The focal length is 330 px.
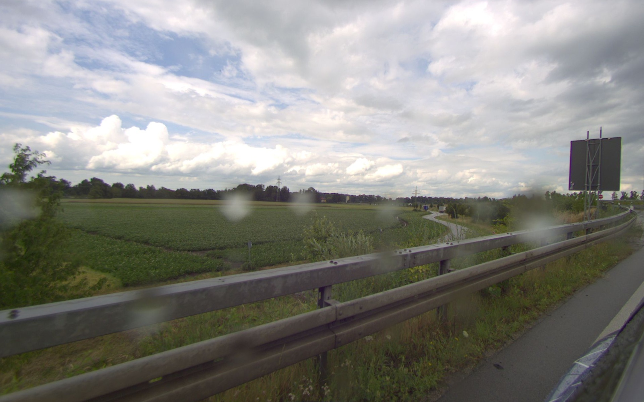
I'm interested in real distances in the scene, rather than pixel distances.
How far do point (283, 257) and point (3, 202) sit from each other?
25346mm

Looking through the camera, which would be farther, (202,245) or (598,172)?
(202,245)

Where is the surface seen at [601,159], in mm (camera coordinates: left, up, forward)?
(-13890, 1746, 16265)

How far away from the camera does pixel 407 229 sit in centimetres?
6487

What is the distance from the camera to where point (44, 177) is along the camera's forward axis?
8.30 m

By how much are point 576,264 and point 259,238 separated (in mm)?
41470

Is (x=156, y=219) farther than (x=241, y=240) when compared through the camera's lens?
Yes

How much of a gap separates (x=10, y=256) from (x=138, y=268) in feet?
63.0

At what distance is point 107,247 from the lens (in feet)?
115

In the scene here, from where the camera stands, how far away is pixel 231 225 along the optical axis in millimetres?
65512

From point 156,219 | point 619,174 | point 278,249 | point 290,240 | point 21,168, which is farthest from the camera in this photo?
point 156,219

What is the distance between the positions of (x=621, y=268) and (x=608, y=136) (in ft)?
40.6

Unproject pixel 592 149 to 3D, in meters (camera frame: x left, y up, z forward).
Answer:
(-13.60, 2.25, 16.51)

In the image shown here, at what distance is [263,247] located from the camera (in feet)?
123

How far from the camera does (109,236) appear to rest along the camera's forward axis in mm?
48243

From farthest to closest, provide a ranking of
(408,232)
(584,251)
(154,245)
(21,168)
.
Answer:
(408,232) > (154,245) > (21,168) > (584,251)

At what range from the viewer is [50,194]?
8.86m

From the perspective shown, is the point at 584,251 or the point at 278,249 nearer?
the point at 584,251

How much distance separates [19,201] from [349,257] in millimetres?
29572

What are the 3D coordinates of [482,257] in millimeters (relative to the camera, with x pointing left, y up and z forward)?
(-4087, -1433, 8237)

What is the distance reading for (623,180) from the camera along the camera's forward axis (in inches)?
610

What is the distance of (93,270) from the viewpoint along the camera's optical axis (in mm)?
23931

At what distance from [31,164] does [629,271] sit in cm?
1399
